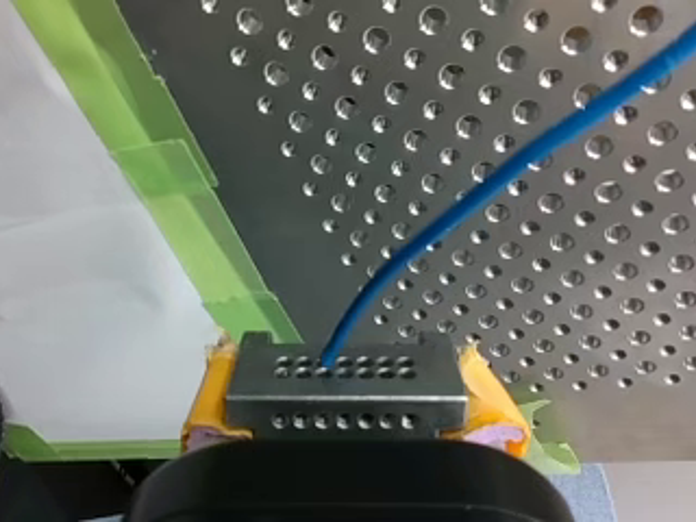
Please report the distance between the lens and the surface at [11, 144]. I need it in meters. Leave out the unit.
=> 0.300
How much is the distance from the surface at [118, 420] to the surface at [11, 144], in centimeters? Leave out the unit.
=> 23.1
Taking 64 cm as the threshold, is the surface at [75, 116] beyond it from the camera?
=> no
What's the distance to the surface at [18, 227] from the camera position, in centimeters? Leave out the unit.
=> 34.3
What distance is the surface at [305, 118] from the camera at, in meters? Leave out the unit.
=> 0.251
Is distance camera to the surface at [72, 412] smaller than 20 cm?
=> no
